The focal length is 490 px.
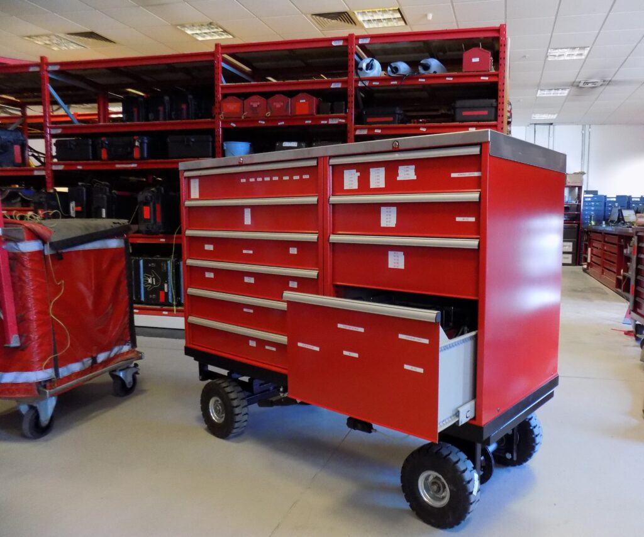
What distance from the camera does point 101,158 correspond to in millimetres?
5426

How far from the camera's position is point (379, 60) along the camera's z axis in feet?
17.4

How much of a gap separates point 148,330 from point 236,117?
2.34m

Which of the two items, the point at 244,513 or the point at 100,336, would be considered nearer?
the point at 244,513

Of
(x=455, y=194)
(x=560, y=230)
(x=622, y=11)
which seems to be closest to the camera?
(x=455, y=194)

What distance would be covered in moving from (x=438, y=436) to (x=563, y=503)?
714 mm

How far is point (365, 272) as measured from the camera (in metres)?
2.05

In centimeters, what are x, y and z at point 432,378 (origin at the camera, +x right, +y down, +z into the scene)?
(36, 36, 161)

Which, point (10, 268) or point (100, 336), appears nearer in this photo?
point (10, 268)

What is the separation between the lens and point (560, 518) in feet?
6.21

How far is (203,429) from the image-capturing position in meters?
2.78

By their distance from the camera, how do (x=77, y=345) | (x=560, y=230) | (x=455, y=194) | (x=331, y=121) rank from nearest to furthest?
(x=455, y=194) → (x=560, y=230) → (x=77, y=345) → (x=331, y=121)

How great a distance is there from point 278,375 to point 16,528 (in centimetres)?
119

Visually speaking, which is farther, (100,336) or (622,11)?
(622,11)

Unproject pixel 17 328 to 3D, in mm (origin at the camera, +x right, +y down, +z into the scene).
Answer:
(-1628, 321, 2617)

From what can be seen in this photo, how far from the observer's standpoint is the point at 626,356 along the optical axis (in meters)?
4.02

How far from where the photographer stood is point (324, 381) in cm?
195

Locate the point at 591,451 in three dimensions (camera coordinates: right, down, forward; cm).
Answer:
(133, 91, 242)

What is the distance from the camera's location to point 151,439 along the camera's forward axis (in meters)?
2.66

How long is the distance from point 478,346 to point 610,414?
1694 millimetres

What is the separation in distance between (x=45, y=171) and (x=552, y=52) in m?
7.78

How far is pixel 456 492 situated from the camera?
176 cm

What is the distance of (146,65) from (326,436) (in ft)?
14.3
